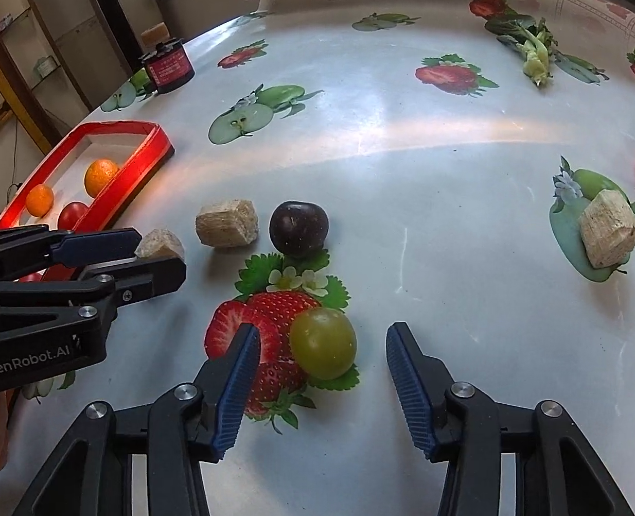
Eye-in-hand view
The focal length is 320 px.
Which of the green grape at pixel 322,342 or pixel 477,218 is the shorter distance from the camera?
the green grape at pixel 322,342
the depth at pixel 205,1?
~50.1 in
What distance separates pixel 180,3 from the camera?
~52.3 in
Does pixel 416,98 or pixel 466,294 sit farther from the camera?
pixel 416,98
how about pixel 453,286, is it farther than 12 in from the camera
no
If I'm looking through this camera, how far away is pixel 346,284?
~5.7 in
Please give distance of pixel 416,98 from the green grape at pixel 322,342.
~7.8 in
